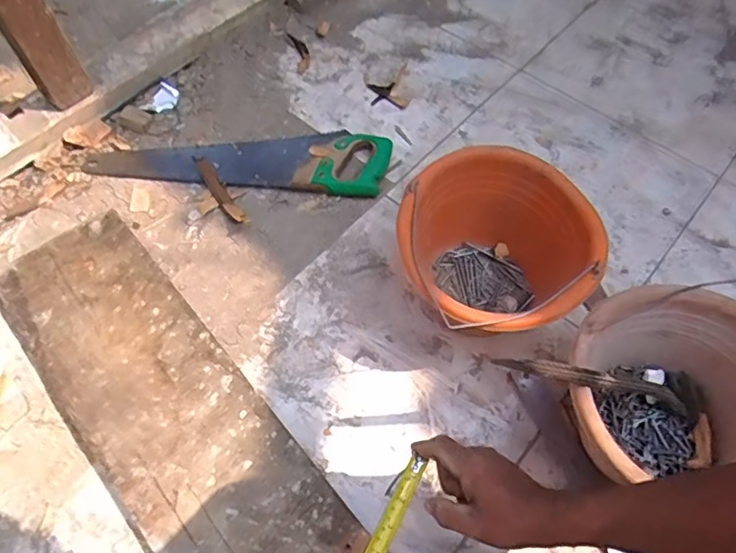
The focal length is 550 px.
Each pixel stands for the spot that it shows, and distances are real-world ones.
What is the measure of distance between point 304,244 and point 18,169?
0.491 metres

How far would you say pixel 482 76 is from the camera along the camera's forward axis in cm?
102.2

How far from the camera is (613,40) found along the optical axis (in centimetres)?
107.1

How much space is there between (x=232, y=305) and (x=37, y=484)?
1.043ft

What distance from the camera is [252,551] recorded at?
61.0 cm

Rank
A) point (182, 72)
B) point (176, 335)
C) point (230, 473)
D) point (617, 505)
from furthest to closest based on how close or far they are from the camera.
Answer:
point (182, 72) > point (176, 335) > point (230, 473) > point (617, 505)

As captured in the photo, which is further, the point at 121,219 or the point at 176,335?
the point at 121,219

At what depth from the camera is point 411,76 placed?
3.326 feet

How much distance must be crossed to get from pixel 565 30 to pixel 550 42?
0.061 m

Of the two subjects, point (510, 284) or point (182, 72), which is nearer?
point (510, 284)

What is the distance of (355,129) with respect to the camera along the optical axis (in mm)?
961

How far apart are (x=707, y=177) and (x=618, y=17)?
16.70 inches

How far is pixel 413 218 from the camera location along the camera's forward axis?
2.182 feet

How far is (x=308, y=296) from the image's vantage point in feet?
2.617

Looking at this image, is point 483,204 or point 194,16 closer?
point 483,204

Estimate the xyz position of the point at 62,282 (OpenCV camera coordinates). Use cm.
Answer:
(-43.1, 0.9, 77.3)

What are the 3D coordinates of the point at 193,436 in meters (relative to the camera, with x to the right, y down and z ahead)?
(-0.213, 0.196, 0.669)

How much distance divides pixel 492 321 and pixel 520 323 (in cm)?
3.1

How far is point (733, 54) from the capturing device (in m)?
1.028

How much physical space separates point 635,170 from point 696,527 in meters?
0.646

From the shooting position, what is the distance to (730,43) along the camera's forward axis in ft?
3.419

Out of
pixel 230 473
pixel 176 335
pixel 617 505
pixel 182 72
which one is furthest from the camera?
pixel 182 72

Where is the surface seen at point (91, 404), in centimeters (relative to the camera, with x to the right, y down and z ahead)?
(-35.5, 16.4, 70.1)
